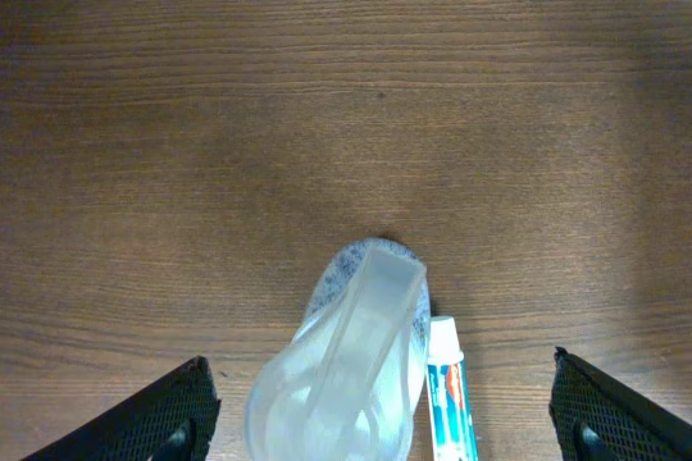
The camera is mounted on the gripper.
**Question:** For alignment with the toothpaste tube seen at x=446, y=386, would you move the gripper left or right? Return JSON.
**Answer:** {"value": "right"}

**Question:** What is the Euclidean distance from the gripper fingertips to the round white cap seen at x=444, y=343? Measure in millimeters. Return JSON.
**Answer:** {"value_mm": 135}

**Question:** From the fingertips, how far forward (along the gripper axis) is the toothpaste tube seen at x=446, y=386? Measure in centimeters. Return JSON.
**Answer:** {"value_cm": 9}

